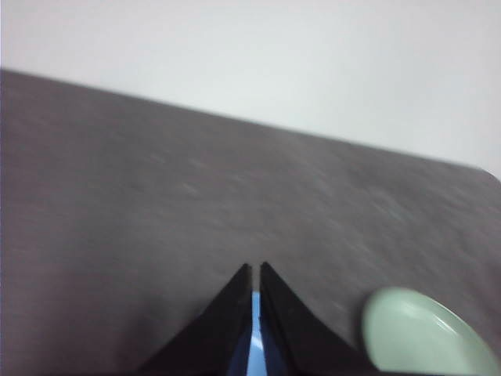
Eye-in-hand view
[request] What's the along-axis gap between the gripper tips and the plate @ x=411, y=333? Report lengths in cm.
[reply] 27.5 cm
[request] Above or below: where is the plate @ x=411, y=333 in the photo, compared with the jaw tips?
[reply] Below
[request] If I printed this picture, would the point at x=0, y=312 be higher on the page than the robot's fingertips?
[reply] No
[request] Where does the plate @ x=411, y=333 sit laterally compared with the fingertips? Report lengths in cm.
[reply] Right 20.6 cm
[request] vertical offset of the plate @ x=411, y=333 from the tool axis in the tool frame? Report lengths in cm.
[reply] Down 27.8 cm
